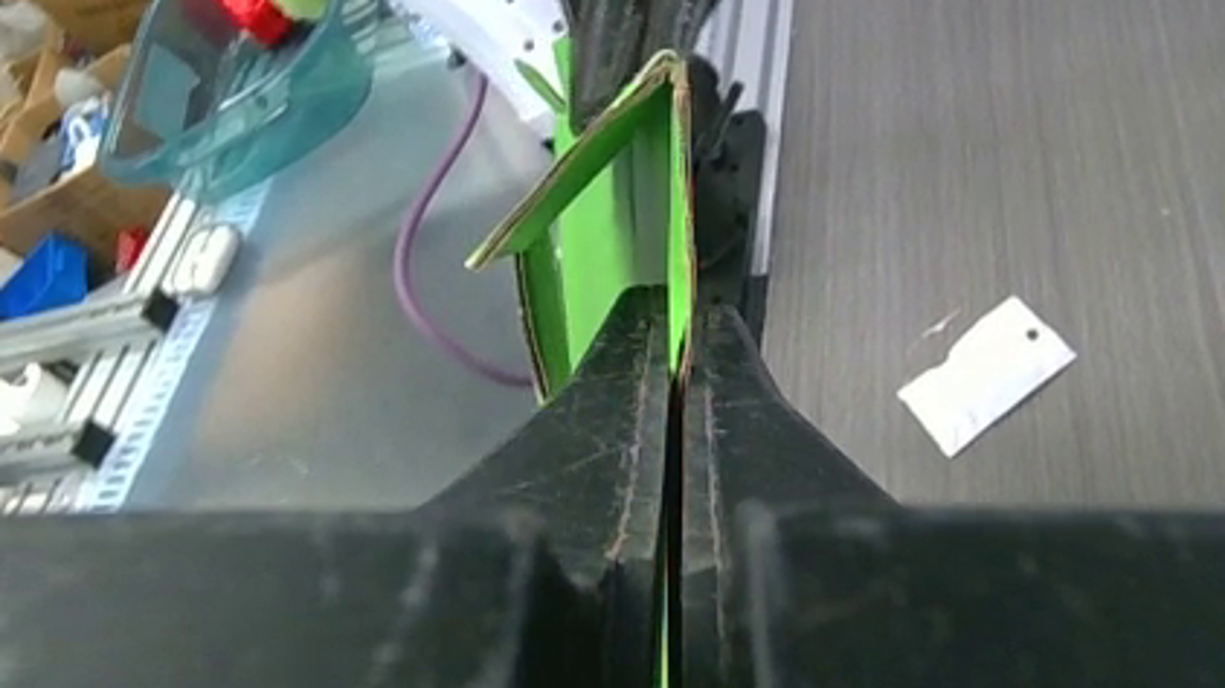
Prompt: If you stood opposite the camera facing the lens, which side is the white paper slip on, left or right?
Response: left

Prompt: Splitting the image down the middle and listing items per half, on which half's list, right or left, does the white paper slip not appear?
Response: left

